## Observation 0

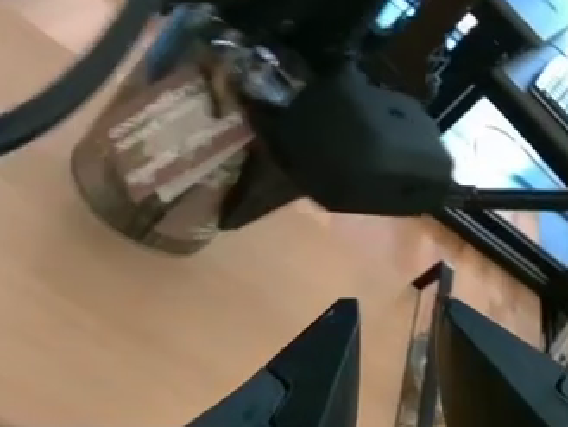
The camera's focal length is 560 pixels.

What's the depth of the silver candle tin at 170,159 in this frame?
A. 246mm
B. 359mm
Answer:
A
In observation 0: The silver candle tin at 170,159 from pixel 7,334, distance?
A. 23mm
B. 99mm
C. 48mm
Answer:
B
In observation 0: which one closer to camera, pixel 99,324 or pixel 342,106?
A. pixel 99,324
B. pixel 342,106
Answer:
B
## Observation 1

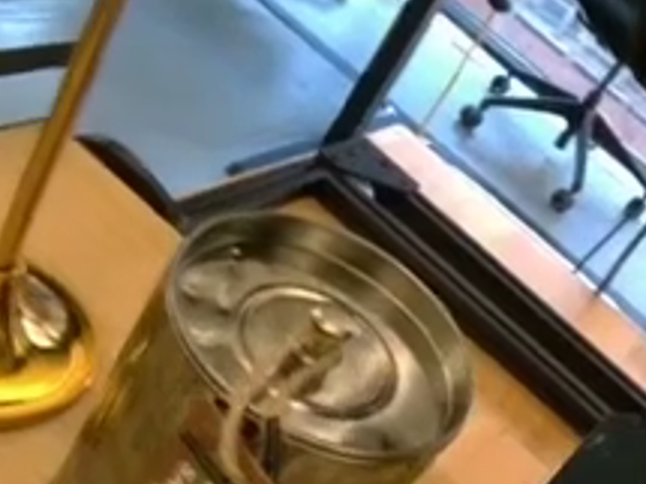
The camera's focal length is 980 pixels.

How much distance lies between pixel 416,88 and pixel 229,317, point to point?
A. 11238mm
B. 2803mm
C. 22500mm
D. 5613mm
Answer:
B
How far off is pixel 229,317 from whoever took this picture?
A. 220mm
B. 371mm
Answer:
A
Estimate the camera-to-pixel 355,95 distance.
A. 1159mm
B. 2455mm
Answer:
B
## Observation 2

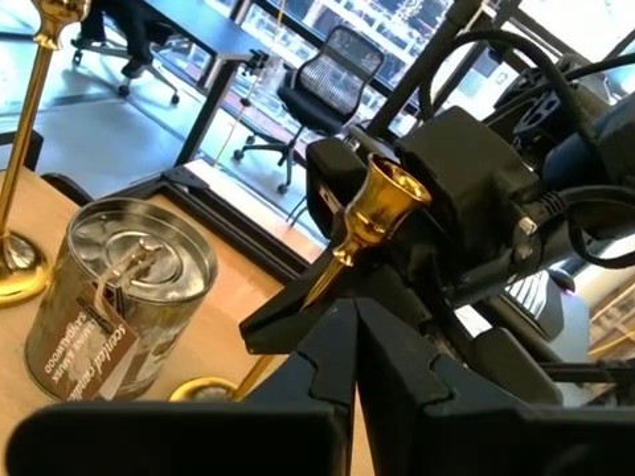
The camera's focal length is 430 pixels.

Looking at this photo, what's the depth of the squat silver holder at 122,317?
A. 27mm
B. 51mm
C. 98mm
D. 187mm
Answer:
D
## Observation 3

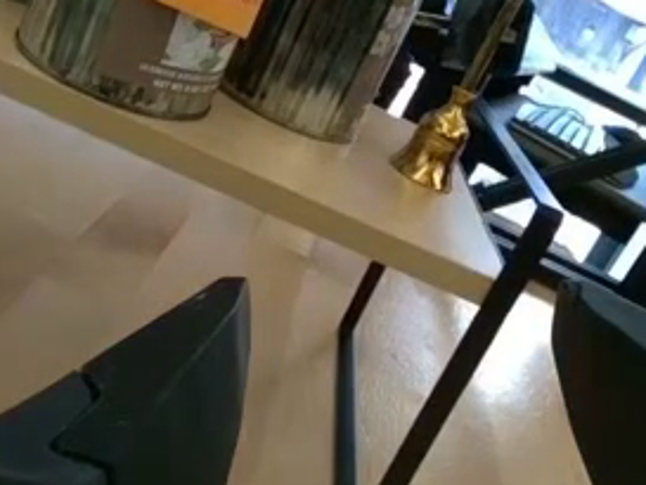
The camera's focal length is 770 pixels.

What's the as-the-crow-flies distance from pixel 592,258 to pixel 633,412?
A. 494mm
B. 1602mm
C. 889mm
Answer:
C
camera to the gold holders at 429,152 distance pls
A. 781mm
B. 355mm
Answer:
B
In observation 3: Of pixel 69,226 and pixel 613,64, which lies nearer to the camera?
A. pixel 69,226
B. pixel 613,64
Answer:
A
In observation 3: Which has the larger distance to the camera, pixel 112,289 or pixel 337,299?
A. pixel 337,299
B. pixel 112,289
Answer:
A
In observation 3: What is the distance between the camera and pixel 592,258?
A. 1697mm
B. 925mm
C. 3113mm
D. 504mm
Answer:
B
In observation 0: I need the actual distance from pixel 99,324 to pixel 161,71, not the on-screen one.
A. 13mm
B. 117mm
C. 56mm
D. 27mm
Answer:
B
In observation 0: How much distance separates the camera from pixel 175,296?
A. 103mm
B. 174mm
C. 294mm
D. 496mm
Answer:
C
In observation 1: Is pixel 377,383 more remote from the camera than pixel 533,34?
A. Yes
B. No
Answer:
B
